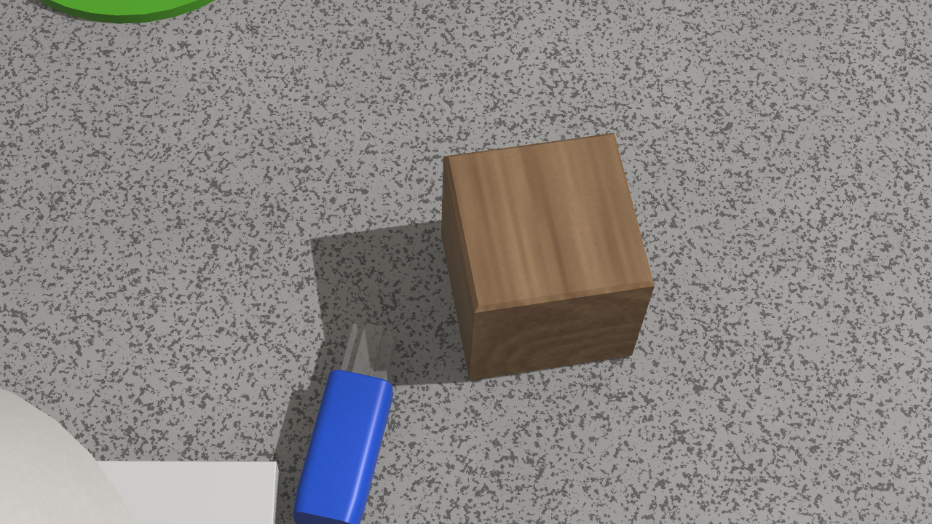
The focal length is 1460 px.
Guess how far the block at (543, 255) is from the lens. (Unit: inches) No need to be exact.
14
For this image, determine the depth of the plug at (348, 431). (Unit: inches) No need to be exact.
14
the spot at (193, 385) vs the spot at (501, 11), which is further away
spot at (501, 11)
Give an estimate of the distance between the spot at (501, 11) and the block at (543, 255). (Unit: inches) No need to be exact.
5
